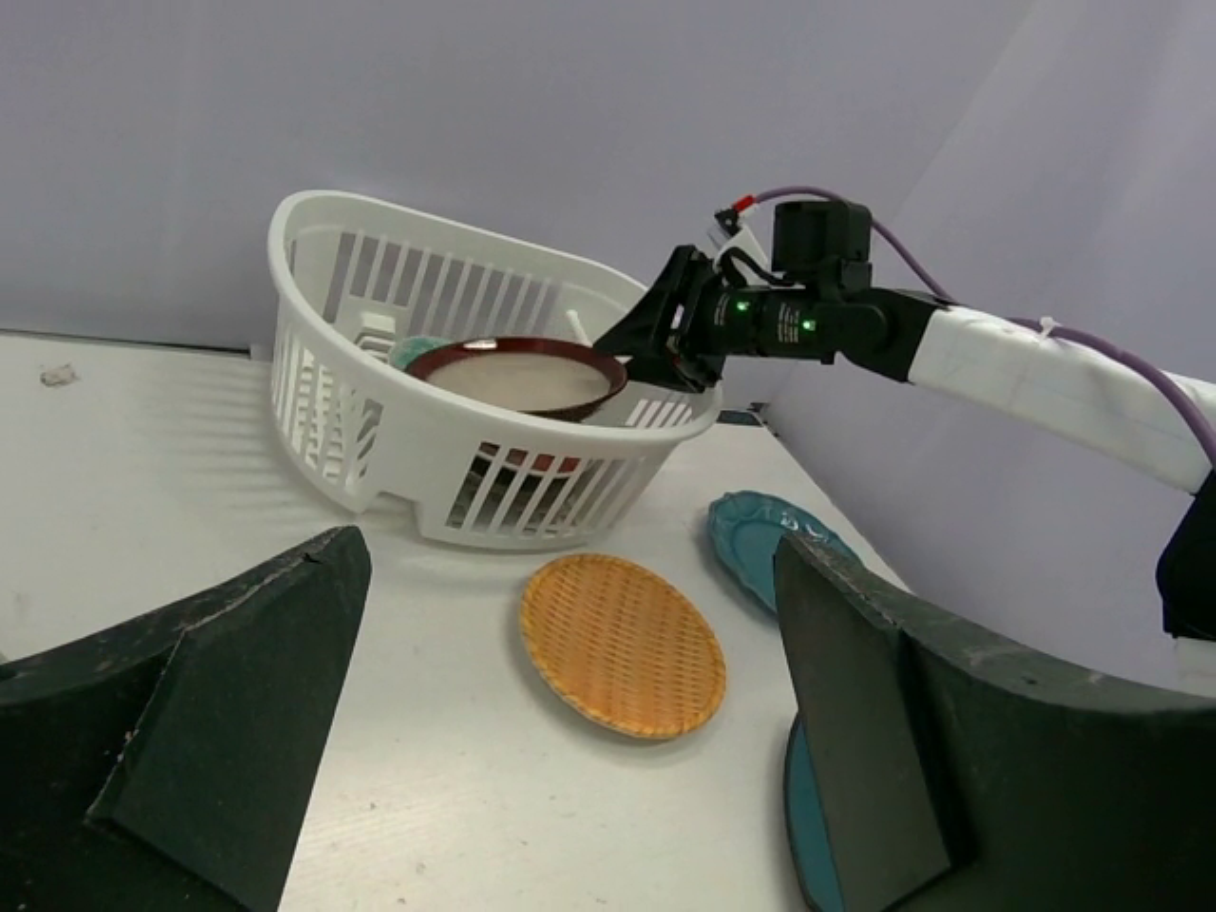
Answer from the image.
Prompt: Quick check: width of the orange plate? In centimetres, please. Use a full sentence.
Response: In reality, the orange plate is 17.5 cm wide.

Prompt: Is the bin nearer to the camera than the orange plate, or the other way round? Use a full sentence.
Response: Between the orange plate and the bin, the one closer to the camera is the bin.

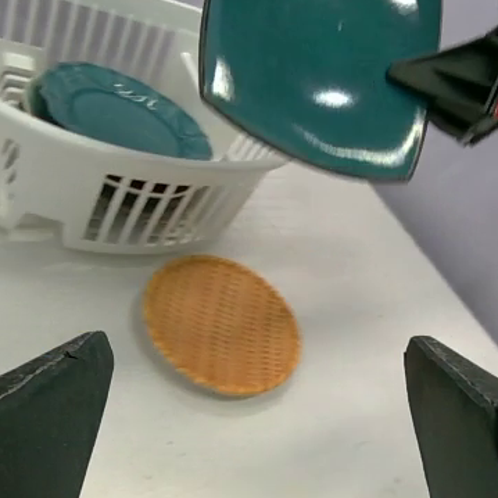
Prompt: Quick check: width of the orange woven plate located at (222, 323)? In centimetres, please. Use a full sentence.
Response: In reality, the orange woven plate located at (222, 323) is 17.6 cm wide.

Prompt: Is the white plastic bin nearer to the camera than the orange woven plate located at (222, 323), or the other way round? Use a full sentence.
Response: Between the orange woven plate located at (222, 323) and the white plastic bin, the one closer to the camera is the white plastic bin.

